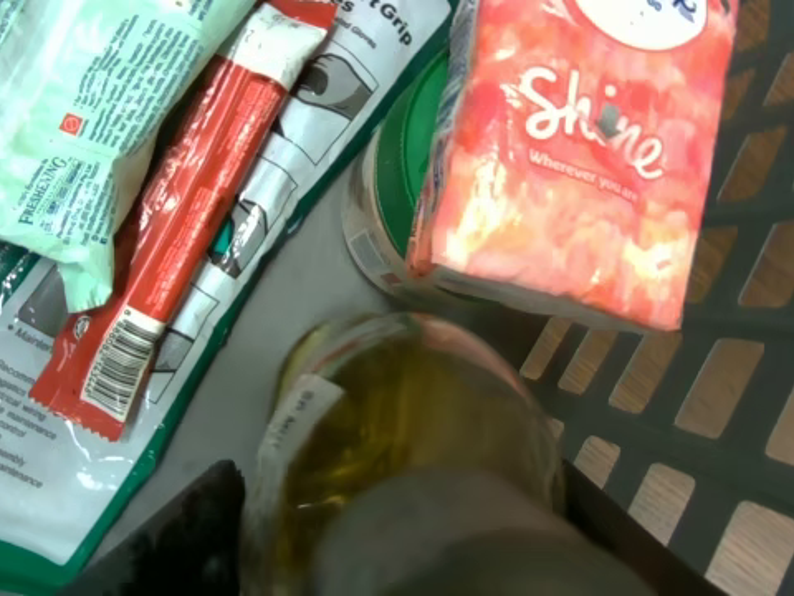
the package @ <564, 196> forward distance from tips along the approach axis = 2.5cm
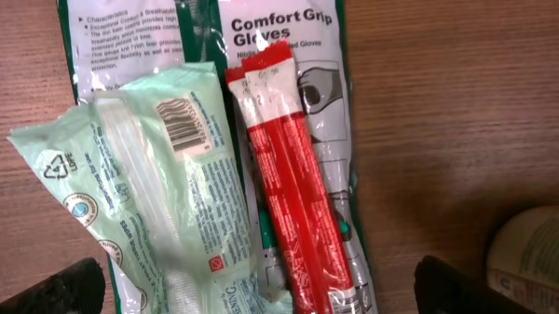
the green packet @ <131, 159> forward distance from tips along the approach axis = 3.9cm
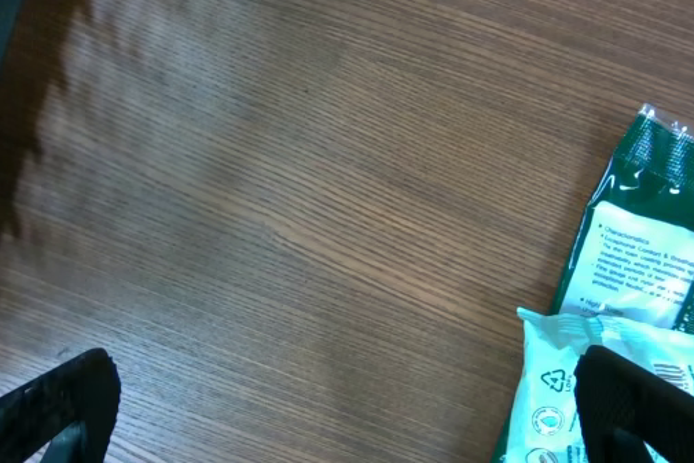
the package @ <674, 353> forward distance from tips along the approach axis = 7.3cm
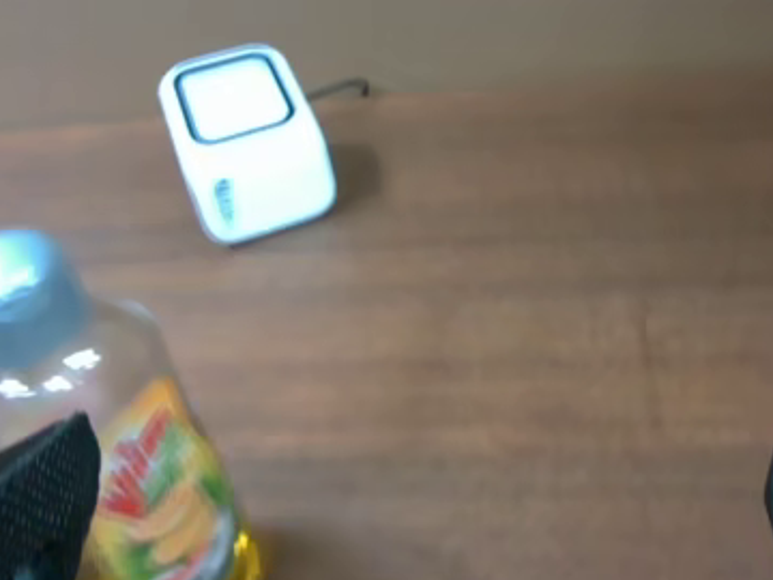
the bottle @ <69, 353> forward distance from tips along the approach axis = 7.9cm
